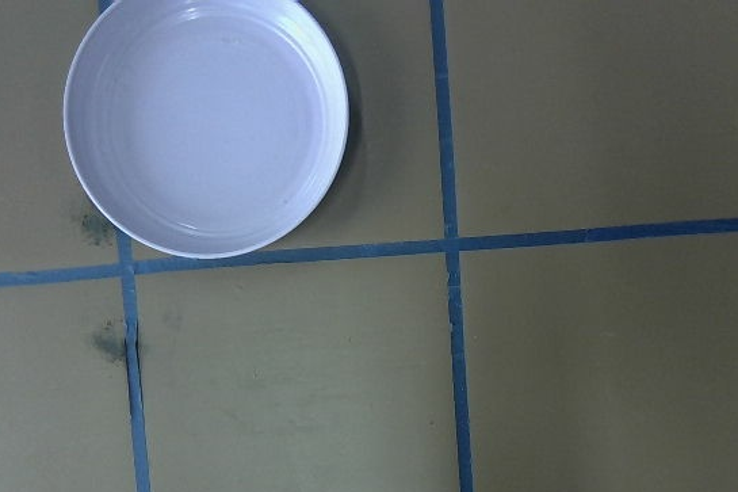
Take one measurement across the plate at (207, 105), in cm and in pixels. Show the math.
Actual size: about 19.7 cm
Edge pixels: (64, 128), (347, 128)
Size in pixels = 347 - 64 = 283 px
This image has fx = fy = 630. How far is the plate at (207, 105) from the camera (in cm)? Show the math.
Distance = focal length * actual size / size in pixels = 630 * 19.7 / 283 = 43.9 cm
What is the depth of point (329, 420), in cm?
46.6
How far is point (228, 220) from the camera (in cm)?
45.5
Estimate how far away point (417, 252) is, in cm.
45.9
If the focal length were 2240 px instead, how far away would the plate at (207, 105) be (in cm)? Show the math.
Distance = focal length * actual size / size in pixels = 2240 * 19.7 / 283 = 155.9 cm
